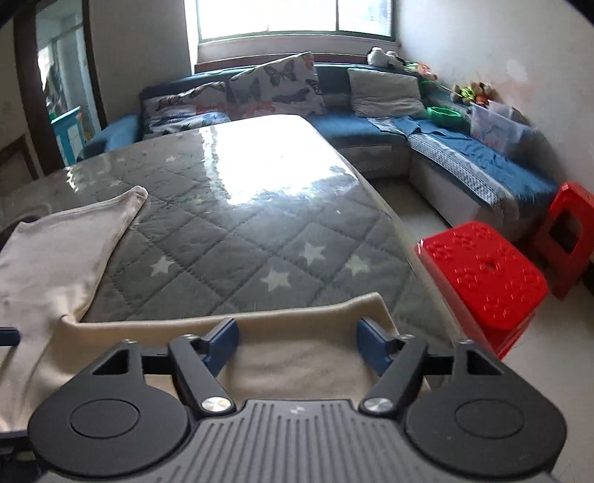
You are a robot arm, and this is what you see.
Distance from camera: which is greater, the sleeve near (297, 363) or the blue corner sofa near (464, 160)?
=> the blue corner sofa
Which object lies further away from the lens, the surface at (348, 382) or the surface at (464, 138)?
=> the surface at (464, 138)
Looking at this photo, is the surface at (115, 65) or the surface at (372, 190) farther from where the picture was taken?
=> the surface at (115, 65)
The surface at (325, 315) or the surface at (205, 77): which one is farther away from the camera?
=> the surface at (205, 77)
What's the range from the camera to the surface at (499, 121) in cm? No need to be exact.
=> approximately 115 centimeters
Distance, the blue corner sofa near (464, 160) to the sleeve near (297, 363) in cm? No need to be exact.
=> approximately 140 centimeters
